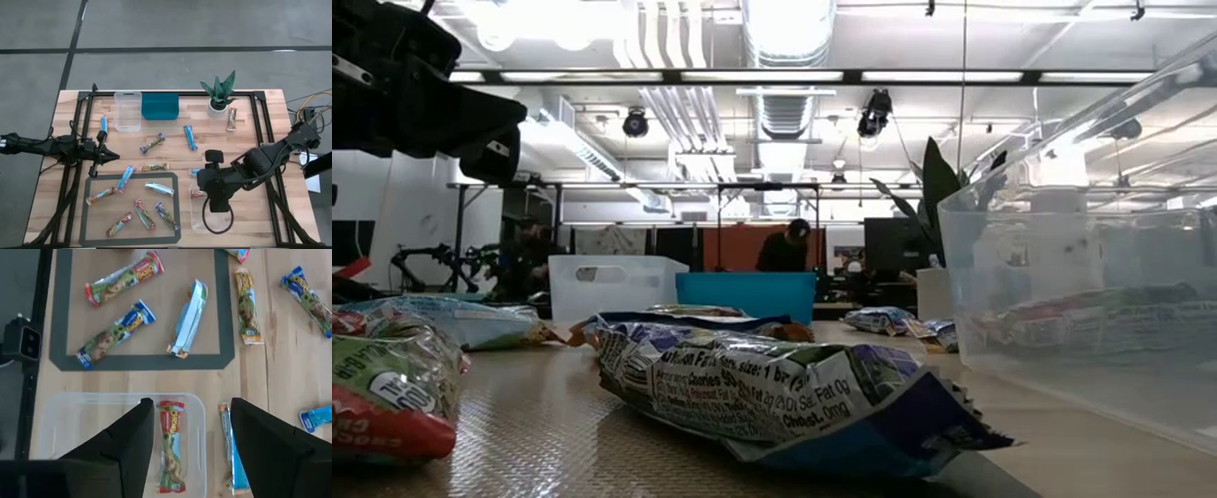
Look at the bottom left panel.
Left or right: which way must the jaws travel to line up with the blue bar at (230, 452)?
Right

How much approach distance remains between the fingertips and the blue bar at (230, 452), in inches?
7.3 in

